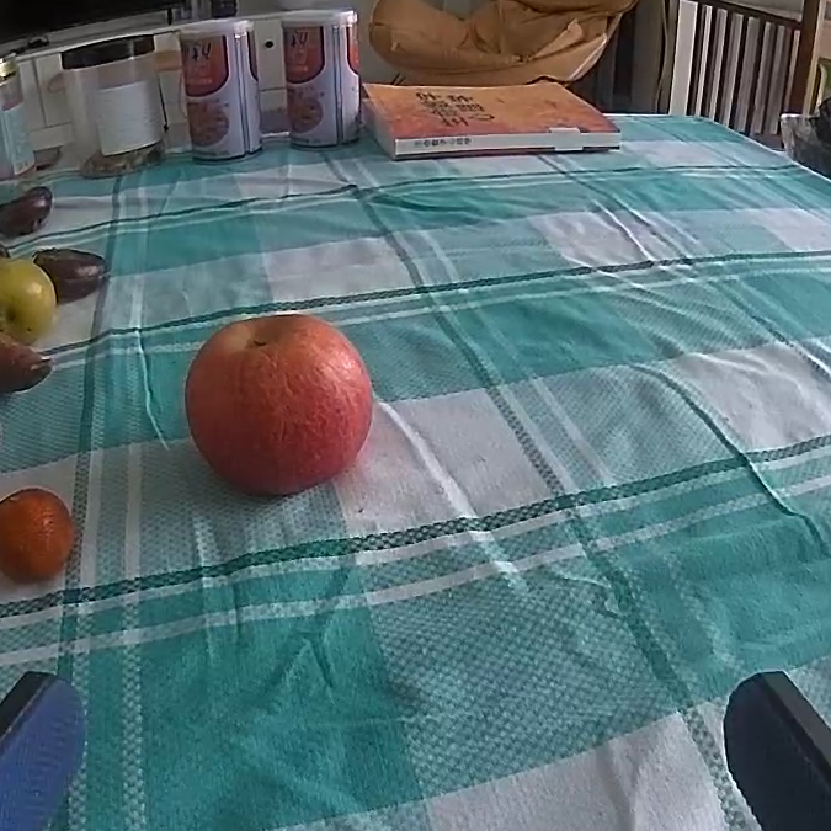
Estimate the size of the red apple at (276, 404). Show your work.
Actual span ≈ 6.7 cm
Opposite edges: (187, 427), (371, 381)
Apparent span = √((371 − 187)² + (427 − 381)²) = 190 px
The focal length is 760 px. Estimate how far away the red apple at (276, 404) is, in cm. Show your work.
Distance = focal length × actual span ÷ apparent span = 760 × 6.7 ÷ 190 = 26.8 cm
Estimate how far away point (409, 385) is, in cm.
32.8
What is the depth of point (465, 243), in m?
0.439
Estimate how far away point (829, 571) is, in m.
0.238
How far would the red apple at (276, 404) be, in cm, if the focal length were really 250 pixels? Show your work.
Distance = focal length × actual span ÷ apparent span = 250 × 6.7 ÷ 190 = 8.8 cm
